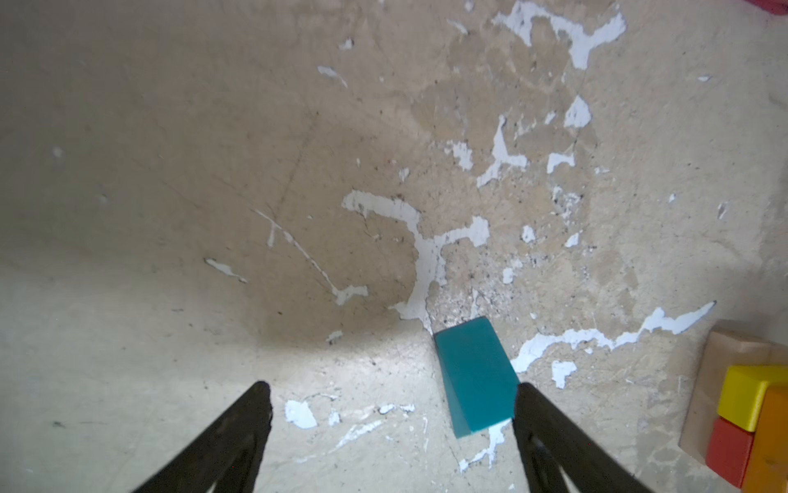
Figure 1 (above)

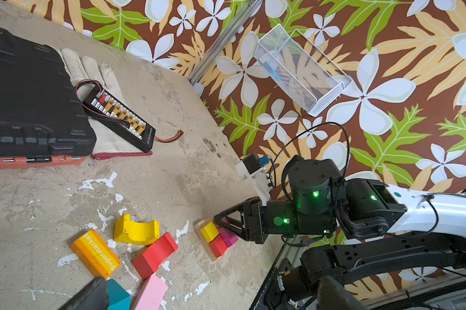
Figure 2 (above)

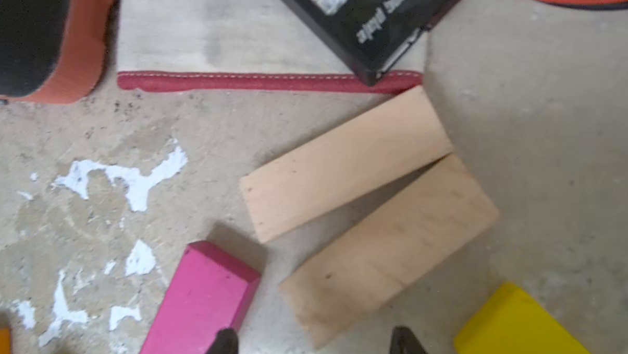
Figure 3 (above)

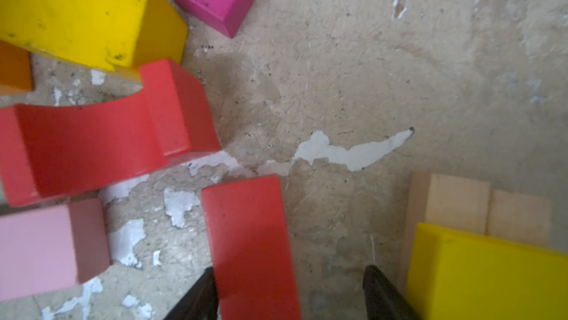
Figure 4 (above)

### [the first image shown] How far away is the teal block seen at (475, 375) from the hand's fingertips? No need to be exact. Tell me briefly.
I'd put it at 5 centimetres.

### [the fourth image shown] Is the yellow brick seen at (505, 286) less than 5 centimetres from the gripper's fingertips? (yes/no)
No.

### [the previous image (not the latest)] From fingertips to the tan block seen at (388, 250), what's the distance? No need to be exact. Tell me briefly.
I estimate 4 centimetres.

